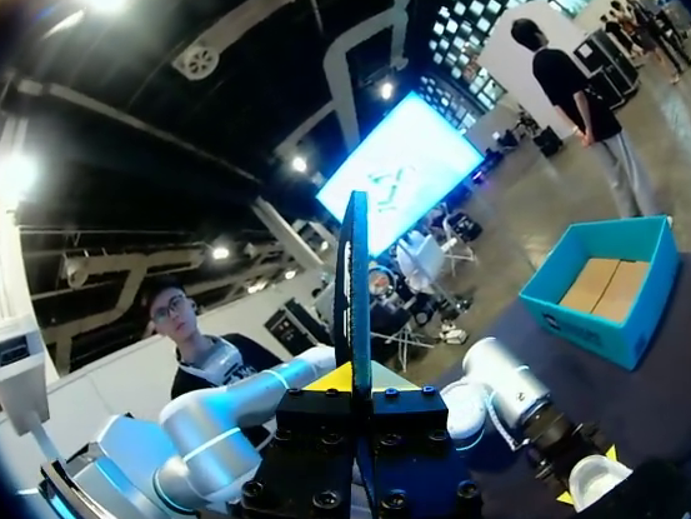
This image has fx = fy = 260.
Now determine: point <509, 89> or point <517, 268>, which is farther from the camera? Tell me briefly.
Point <509, 89> is farther.
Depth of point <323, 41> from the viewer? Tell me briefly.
Somewhere near 389 cm.
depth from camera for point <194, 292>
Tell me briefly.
Maybe 545 cm.
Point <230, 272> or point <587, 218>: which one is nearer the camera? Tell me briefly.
Point <587, 218>, I think.
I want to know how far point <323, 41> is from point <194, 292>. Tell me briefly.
609 cm or so.
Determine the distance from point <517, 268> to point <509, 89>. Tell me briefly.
Somewhere around 453 cm.
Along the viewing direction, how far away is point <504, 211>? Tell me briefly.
Somewhere near 415 cm.
